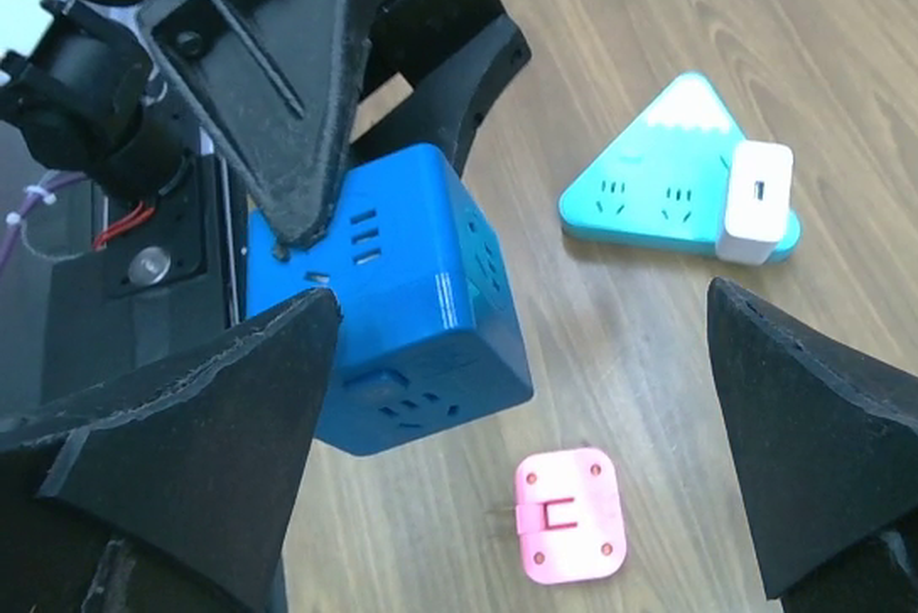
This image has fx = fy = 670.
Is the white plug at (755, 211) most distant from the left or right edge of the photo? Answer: Left
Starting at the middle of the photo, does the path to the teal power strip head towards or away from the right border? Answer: Towards
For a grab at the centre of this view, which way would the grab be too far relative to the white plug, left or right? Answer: Left
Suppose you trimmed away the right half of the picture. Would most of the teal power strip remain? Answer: No
